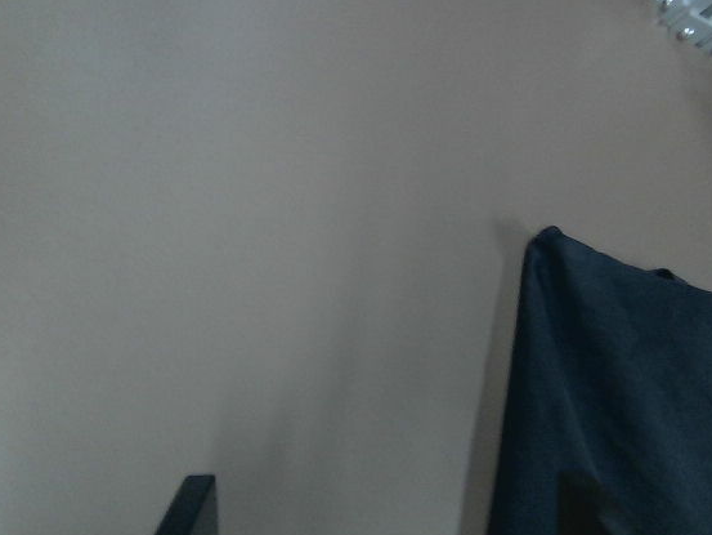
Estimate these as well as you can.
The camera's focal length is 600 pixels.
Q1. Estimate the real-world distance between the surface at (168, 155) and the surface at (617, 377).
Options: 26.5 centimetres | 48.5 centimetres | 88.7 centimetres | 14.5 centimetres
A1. 26.5 centimetres

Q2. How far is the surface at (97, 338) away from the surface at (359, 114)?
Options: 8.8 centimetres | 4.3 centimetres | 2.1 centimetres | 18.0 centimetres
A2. 18.0 centimetres

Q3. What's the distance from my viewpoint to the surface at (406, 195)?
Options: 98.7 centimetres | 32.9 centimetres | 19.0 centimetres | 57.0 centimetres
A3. 32.9 centimetres

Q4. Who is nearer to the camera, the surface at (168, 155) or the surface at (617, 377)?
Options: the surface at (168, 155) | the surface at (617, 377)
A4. the surface at (168, 155)

